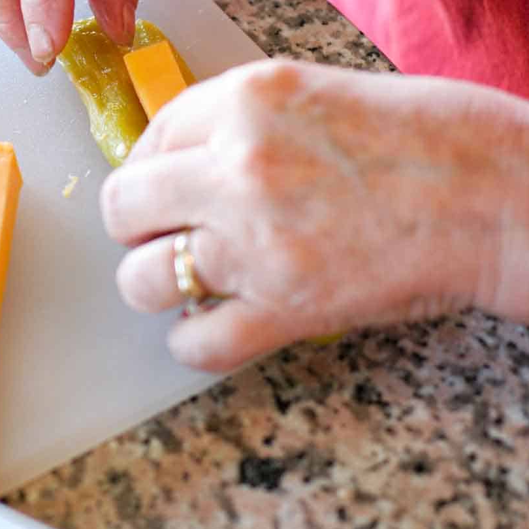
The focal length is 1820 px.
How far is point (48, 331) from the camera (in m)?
0.488
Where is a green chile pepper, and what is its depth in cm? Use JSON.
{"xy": [110, 84], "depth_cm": 52.9}
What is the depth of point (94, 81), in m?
0.533
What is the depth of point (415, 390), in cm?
46.3
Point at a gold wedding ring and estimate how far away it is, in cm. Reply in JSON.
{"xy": [188, 275], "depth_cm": 45.5}
